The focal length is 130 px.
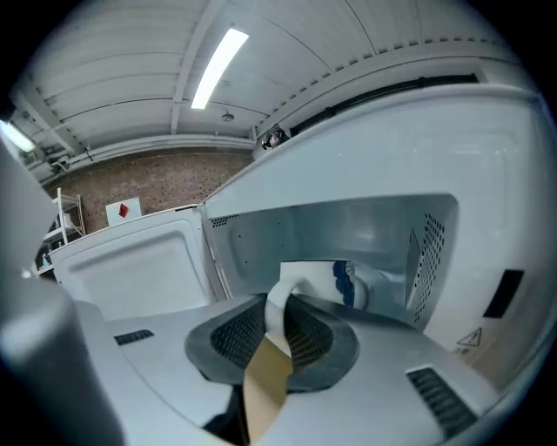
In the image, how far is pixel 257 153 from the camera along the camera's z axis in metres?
3.161

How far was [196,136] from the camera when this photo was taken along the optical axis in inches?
77.69

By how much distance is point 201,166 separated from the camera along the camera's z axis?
2.458 meters

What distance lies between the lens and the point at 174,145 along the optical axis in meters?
1.946

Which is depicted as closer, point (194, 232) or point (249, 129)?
point (194, 232)

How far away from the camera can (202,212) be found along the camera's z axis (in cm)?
24.4

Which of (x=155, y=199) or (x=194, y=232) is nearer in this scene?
(x=194, y=232)

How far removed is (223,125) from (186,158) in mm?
1055

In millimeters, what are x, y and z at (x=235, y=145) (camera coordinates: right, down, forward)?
(-953, -1965, 2713)

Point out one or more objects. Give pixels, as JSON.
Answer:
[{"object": "white cup", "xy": [318, 277]}, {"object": "small warning triangle label", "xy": [469, 338]}]

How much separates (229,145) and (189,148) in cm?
88.3

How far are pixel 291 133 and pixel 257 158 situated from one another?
1.104 metres

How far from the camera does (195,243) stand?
0.241m

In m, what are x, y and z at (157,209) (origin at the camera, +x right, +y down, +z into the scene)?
(-2.234, -0.385, 1.969)

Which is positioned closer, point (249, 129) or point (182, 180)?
point (182, 180)

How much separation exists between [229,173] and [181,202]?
4.133ft

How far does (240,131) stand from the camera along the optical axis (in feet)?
8.987

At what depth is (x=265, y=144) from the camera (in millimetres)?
1260
